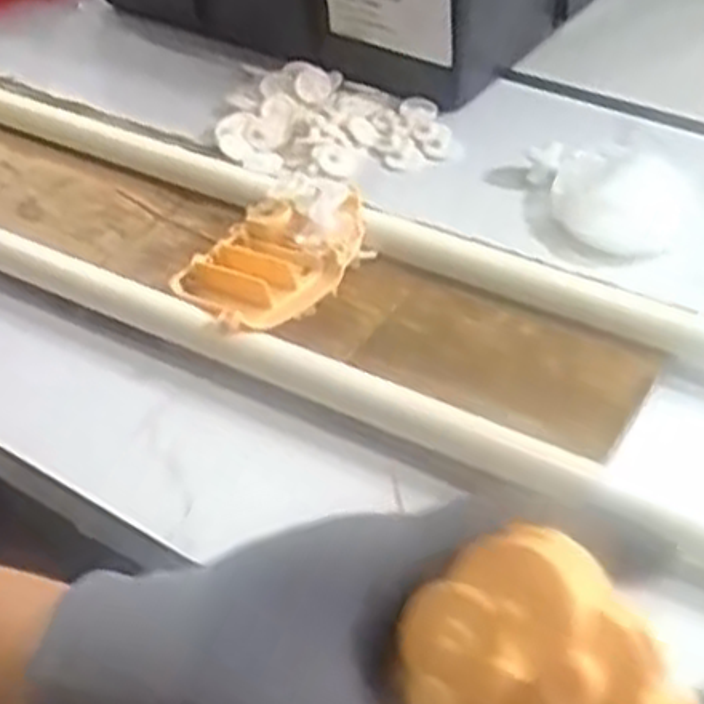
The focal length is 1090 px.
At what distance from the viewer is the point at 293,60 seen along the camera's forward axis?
0.703 meters

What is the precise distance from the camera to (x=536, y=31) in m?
0.718

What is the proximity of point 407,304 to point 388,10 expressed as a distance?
226 mm

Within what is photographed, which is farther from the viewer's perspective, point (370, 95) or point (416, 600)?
point (370, 95)

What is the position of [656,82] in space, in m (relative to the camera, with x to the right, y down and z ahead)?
(0.250, -0.220, 0.891)

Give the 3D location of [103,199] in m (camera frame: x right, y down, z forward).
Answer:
(-0.139, -0.085, 0.612)

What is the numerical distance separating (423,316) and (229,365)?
0.316ft

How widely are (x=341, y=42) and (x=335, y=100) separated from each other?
0.048m

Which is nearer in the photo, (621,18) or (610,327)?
(610,327)

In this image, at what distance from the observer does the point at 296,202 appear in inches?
21.07

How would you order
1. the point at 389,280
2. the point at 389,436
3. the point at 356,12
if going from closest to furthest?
1. the point at 389,436
2. the point at 389,280
3. the point at 356,12

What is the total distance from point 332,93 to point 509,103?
11.9 cm

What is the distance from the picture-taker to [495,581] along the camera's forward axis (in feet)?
0.798

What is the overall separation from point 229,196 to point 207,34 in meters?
0.211

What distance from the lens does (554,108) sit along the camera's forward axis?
698 mm

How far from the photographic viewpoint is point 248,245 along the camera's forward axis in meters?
0.534

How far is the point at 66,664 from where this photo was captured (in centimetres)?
26.1

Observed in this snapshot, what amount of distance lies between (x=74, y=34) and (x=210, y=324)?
41.2 centimetres

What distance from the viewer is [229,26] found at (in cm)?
72.9

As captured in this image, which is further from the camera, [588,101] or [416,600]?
[588,101]

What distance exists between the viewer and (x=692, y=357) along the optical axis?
18.97 inches

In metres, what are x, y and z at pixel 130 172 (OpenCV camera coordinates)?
(-0.126, -0.103, 0.625)

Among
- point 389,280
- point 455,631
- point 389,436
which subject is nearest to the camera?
point 455,631
